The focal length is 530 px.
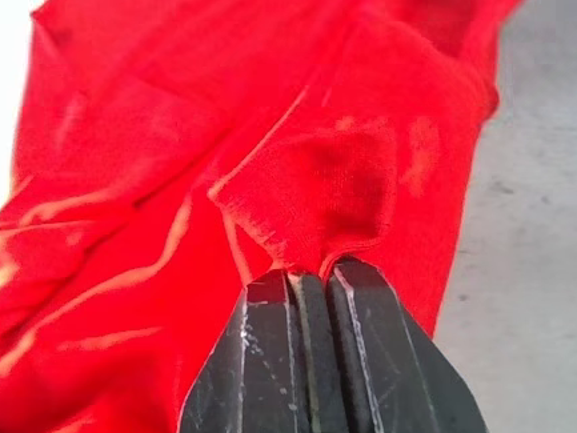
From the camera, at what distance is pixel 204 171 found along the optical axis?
0.593ft

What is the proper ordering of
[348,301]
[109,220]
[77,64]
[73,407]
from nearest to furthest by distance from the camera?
1. [348,301]
2. [73,407]
3. [109,220]
4. [77,64]

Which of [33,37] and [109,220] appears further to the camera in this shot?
[33,37]

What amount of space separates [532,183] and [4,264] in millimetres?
186

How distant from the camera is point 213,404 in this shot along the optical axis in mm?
61

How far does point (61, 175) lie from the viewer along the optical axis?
0.193 meters

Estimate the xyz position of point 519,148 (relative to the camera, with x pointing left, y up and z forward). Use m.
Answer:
(-0.087, 0.025, 0.204)

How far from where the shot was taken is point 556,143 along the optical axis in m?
0.206

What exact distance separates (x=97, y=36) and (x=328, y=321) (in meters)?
0.222

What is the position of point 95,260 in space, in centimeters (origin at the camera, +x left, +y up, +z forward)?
(6.5, -1.5, 17.3)

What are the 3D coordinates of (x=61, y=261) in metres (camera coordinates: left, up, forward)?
(0.075, -0.015, 0.168)

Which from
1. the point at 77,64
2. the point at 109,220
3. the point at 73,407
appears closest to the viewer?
the point at 73,407

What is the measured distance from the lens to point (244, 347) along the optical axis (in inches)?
2.61

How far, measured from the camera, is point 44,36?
0.794 ft

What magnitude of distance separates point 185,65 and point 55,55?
0.059 metres

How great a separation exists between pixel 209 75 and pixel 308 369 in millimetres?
189

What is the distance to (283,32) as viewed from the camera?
0.777 ft

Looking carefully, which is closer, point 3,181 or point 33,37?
point 3,181

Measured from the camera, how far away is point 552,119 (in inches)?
8.31

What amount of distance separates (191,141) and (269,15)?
87 millimetres

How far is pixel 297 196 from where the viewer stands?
0.310 feet

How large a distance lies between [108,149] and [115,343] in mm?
87
